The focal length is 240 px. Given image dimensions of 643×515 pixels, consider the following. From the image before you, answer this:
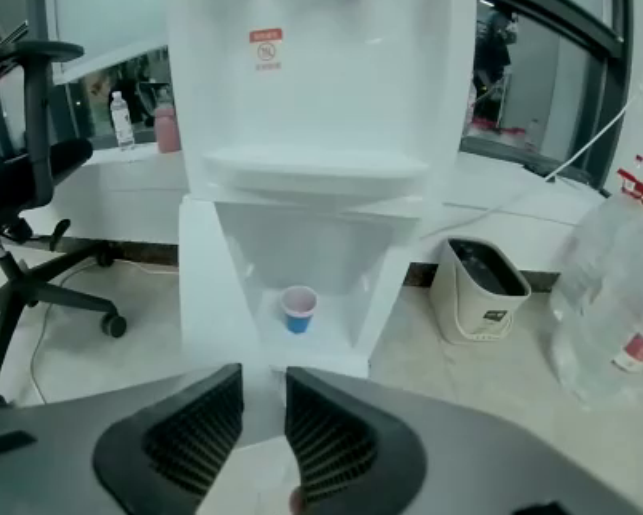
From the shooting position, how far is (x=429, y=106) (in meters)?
0.207

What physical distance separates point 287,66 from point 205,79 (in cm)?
8.7

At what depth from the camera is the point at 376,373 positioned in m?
0.519

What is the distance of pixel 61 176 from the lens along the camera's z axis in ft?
1.169

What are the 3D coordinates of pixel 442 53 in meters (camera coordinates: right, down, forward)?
(0.118, -0.178, 0.172)

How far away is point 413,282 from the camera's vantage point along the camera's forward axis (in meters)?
0.761

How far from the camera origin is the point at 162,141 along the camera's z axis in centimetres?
55.9

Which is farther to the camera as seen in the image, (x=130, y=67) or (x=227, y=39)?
(x=130, y=67)

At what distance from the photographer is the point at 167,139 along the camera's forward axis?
0.560 metres

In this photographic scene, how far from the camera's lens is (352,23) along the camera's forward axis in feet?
0.571

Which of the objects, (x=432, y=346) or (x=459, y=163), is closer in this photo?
(x=432, y=346)

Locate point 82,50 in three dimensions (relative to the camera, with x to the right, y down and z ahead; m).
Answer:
(-0.507, -0.470, 0.257)

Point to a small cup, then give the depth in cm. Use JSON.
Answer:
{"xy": [298, 309], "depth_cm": 48.0}

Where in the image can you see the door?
(208, 285)

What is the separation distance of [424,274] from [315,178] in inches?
24.86

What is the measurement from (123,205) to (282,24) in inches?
28.31

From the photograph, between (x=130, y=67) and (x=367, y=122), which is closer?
(x=367, y=122)

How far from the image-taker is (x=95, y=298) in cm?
43.2

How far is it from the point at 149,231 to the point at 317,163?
691 millimetres

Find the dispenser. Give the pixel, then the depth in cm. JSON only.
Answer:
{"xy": [309, 34], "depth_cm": 18.1}
